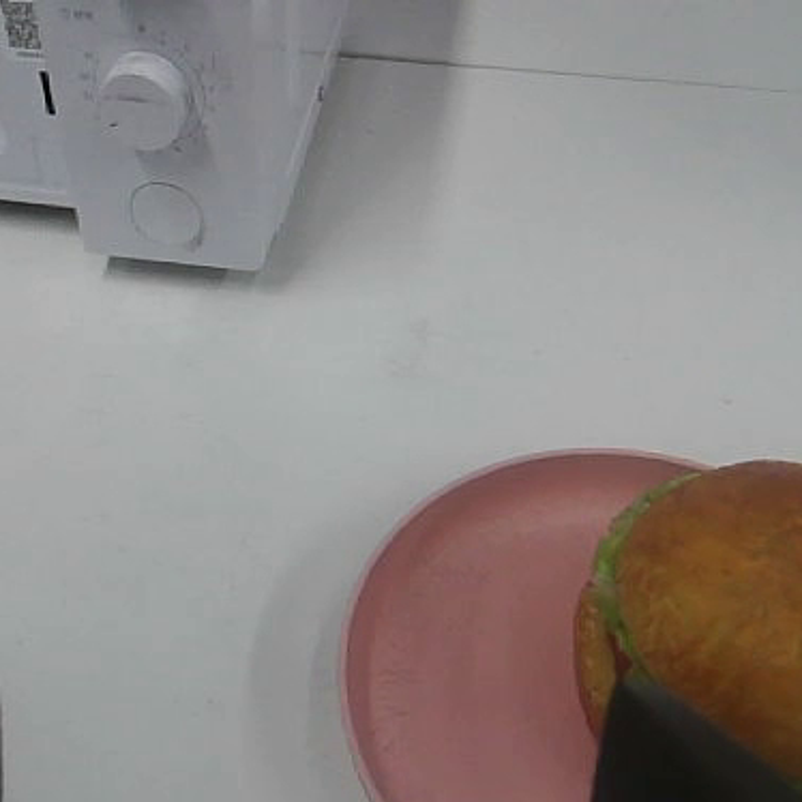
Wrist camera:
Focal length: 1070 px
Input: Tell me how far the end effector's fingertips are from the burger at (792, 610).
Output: 8.0 in
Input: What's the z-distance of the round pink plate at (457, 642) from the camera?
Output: 15.4 in
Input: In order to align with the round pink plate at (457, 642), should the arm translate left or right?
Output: Right
